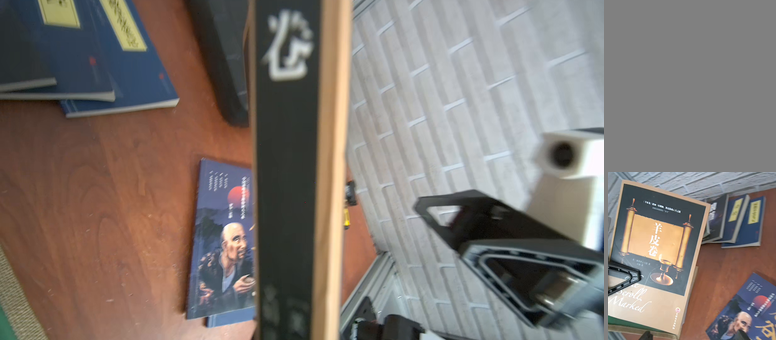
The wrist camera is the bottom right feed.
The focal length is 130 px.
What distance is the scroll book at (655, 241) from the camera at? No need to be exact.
I'd say 0.23 meters.
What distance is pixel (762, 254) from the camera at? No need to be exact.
I'd say 0.38 meters.
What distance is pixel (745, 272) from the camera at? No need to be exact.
I'd say 0.38 meters.
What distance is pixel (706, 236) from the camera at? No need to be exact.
I'd say 0.52 meters.
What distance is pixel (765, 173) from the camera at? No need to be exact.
I'd say 0.42 meters.
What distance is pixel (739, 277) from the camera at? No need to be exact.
I'd say 0.39 meters.
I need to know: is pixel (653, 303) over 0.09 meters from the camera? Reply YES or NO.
YES
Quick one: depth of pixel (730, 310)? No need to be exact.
I'd say 0.36 meters.
